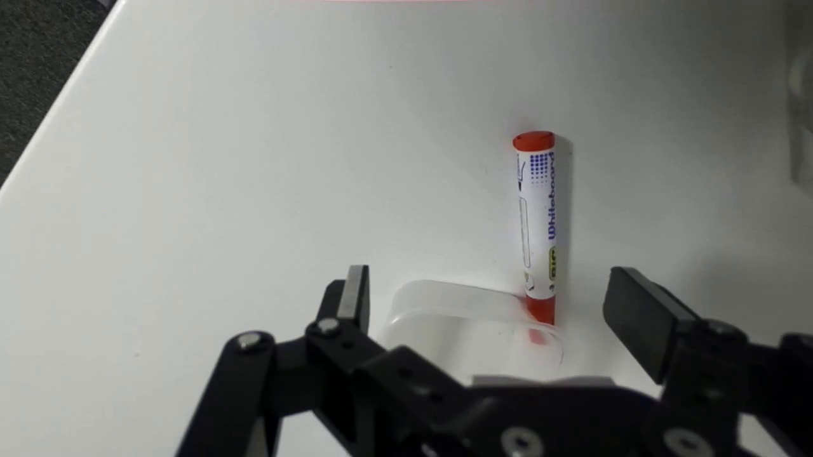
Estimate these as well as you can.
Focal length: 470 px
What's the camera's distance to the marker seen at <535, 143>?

approx. 24.5 cm

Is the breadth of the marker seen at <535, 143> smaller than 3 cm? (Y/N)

Y

